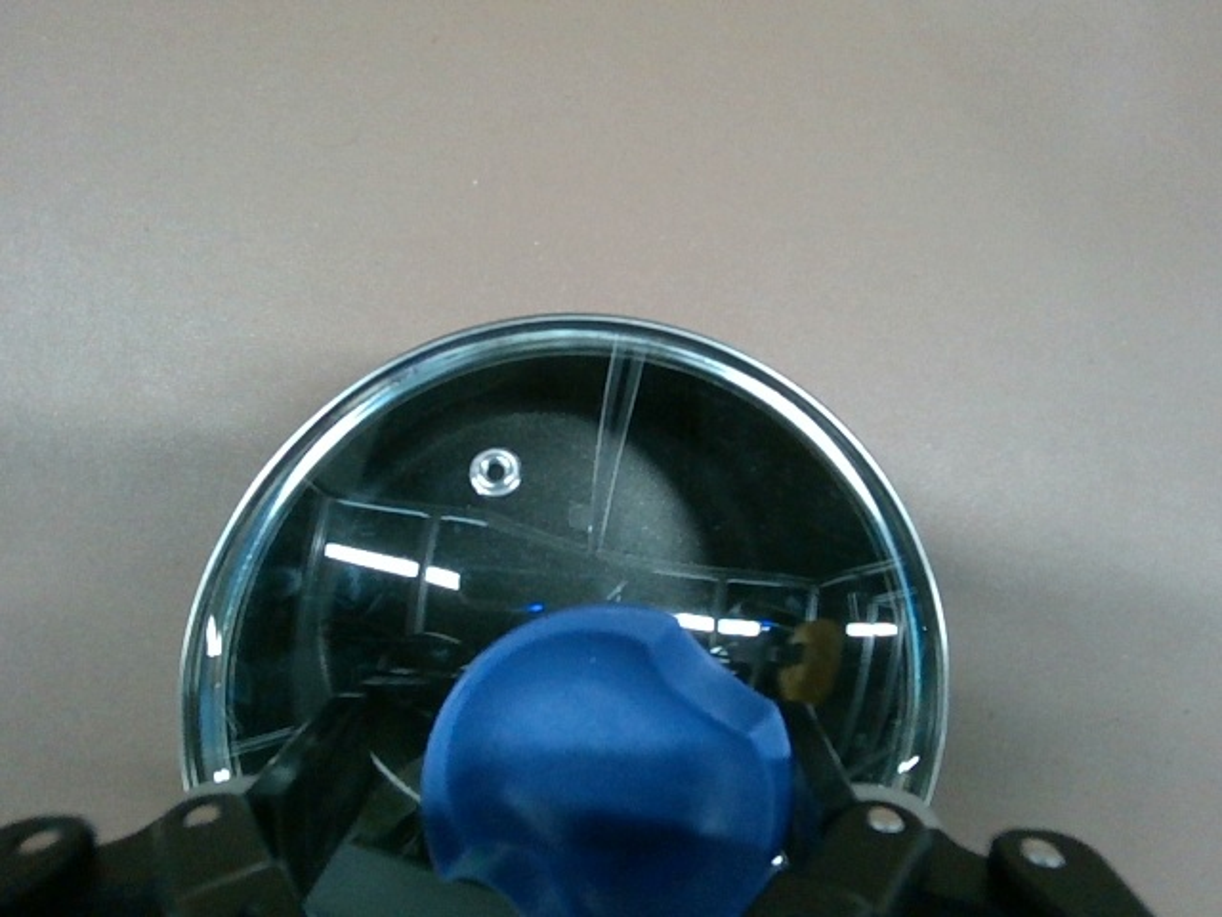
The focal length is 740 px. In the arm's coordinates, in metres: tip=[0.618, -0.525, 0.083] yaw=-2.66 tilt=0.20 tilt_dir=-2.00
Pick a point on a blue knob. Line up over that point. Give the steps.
Blue knob: at (608, 767)
Spot straight below the gripper: (570, 746)
Error right in the image ≈ 0.002 m
Error up in the image ≈ 0.011 m (as if seen from straight overhead; perspective puts the point's pixel below the landing spot)
Image right, in the arm's axes = (cos(yaw), sin(yaw)) = (cos(-2.66), sin(-2.66)) = (-0.886, -0.463)
Image up, in the arm's axes = (-sin(yaw), cos(yaw)) = (0.463, -0.886)
Move = error right × image right + error up × image up = 0.002 × (-0.886, -0.463) + 0.011 × (0.463, -0.886) = (0.003, -0.011) m
Goal = tip + move = (0.618, -0.525) + (0.003, -0.011) = (0.621, -0.536) m
Distance to move = √(0.003² + (-0.011)²) = 0.011 m
Lined up before the move (within 0.02 m)? 0.011 < 0.02, so yes
